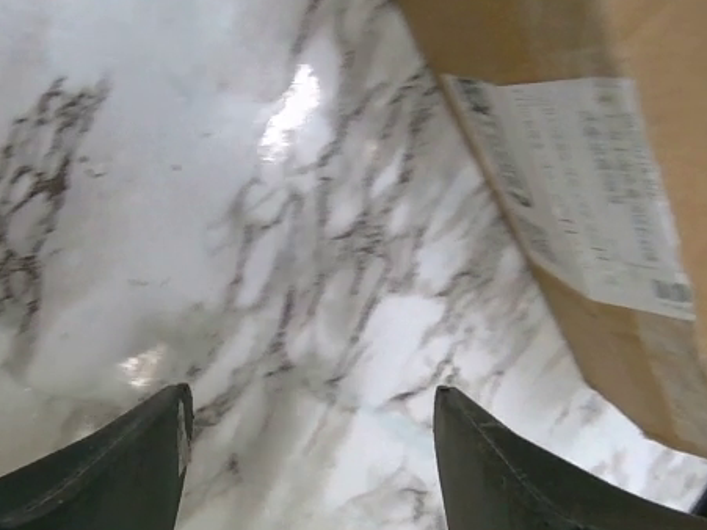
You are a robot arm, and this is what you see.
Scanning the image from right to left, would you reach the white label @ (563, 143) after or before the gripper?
before

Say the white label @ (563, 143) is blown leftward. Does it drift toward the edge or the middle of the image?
the middle

